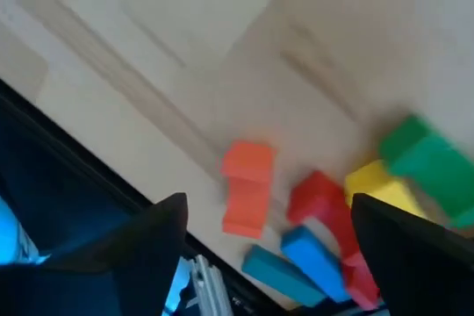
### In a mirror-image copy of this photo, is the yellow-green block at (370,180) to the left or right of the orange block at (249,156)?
left

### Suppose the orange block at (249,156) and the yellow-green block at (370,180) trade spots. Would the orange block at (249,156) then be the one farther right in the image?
yes

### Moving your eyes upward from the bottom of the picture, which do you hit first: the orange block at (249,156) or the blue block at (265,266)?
the blue block

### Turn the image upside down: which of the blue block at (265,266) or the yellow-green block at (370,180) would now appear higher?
the blue block

